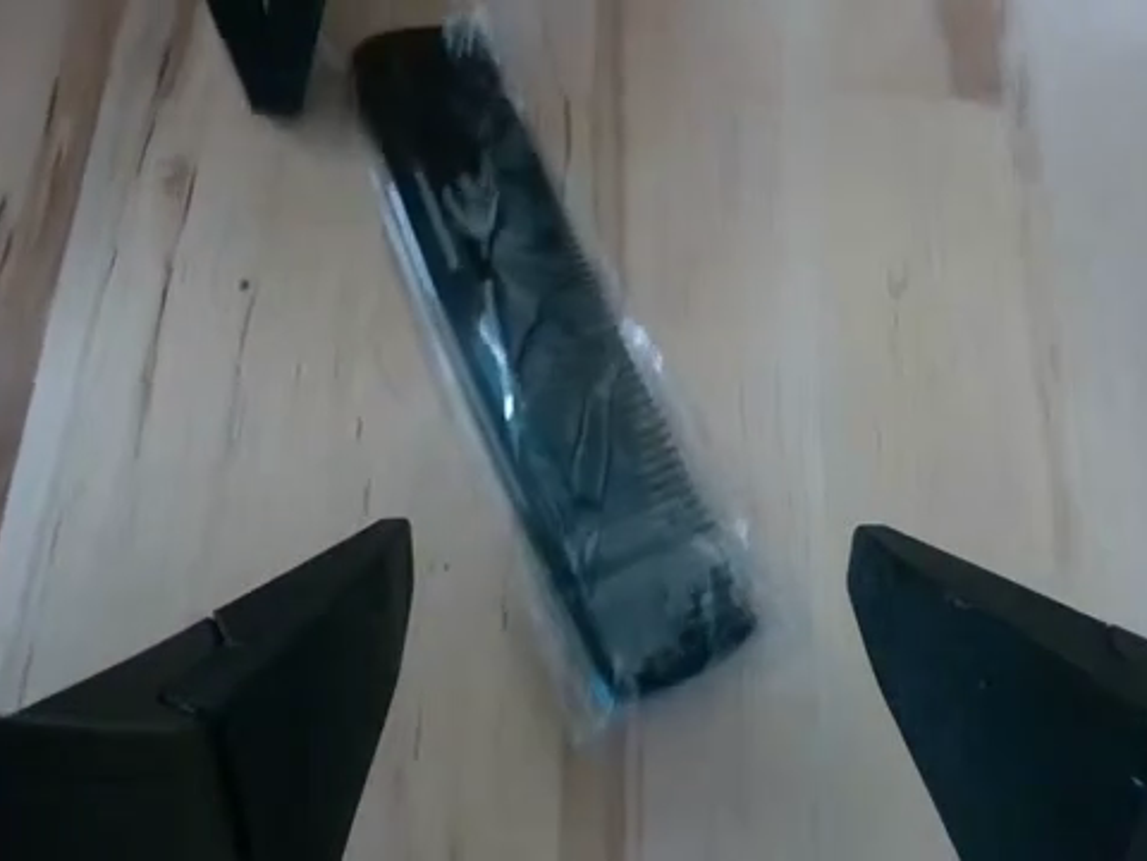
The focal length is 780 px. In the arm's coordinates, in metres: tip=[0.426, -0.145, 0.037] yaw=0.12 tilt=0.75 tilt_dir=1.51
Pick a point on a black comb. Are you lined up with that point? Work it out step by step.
Black comb: pixel (555, 429)
Where the gripper would land if lowered vertically: (615, 587)
Gap right in the image ≈ -0.010 m
Gap up in the image ≈ 0.024 m
Image right, in the arm's axes = (cos(yaw), sin(yaw)) = (cos(0.12), sin(0.12)) = (0.993, 0.120)
Image up, in the arm's axes = (-sin(yaw), cos(yaw)) = (-0.120, 0.993)
Move = gap right · image right + gap up · image up = -0.010 · (0.993, 0.120) + 0.024 · (-0.120, 0.993) = (-0.013, 0.023) m
Target = tip + move = (0.426, -0.145) + (-0.013, 0.023) = (0.413, -0.122) m
Length of the move = √((-0.013)² + 0.023²) = 0.026 m
Lined up (within 0.02 m)? 0.026 ≥ 0.02, so no
